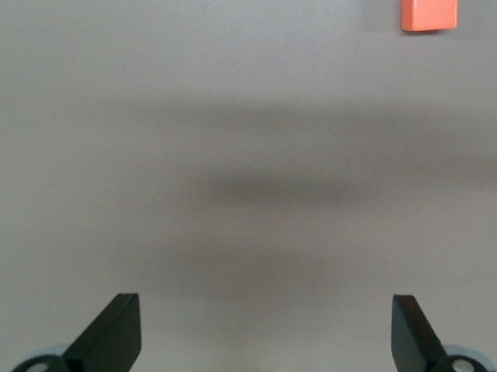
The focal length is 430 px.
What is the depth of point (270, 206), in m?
0.569
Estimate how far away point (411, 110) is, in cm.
53.9
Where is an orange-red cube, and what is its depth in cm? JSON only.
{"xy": [429, 2], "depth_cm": 46.3}
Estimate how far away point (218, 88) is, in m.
0.526
